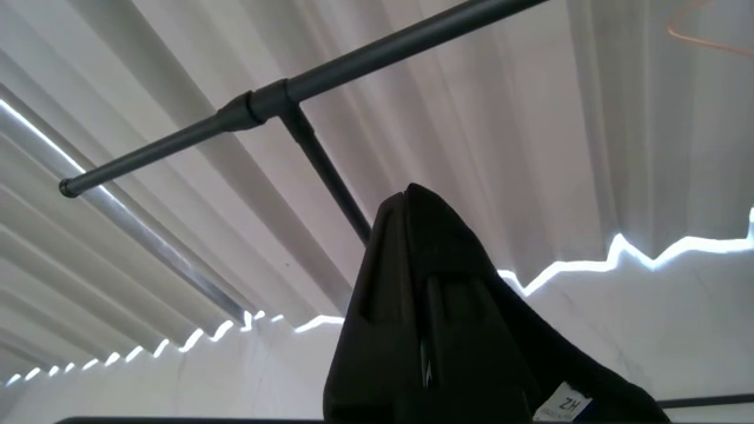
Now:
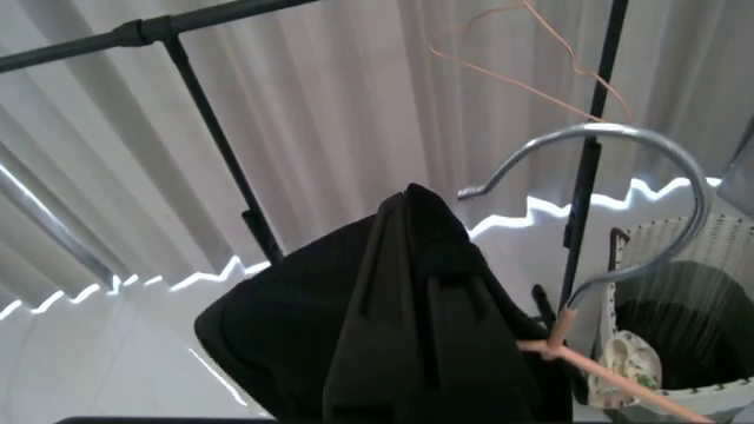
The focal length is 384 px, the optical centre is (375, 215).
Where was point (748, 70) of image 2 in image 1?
out of view
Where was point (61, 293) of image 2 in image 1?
[201, 332]
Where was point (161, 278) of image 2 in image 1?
[284, 317]
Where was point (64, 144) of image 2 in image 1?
[186, 199]
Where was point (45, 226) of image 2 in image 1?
[180, 273]
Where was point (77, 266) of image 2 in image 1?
[211, 305]
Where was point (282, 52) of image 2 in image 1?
[401, 69]
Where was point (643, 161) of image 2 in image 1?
out of view
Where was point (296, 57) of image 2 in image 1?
[419, 72]
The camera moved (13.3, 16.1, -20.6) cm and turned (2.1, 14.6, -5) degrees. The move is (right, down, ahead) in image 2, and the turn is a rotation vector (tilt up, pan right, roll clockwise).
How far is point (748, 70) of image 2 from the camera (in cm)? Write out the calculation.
Match in image 1: out of view, so can't triangulate
Estimated depth ~ 125.5 cm
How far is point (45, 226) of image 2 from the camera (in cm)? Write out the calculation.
Match in image 1: (180, 273)
Lens distortion: small
Corrected for the turn = (180, 273) rotated by (-2.1, -14.6, 5) degrees = (27, 275)
Shift in y = 275 - 226 = 49 px
Pixels from centre = 275 - 215 = 60 px
Depth = (focal length * move down - pixels from centre * move ahead) / shift = (384 * 16.1 - 60 * (-20.6)) / 49 = (6182.4 - (-1236)) / 49 = 7418.4 / 49 = 151.4 cm
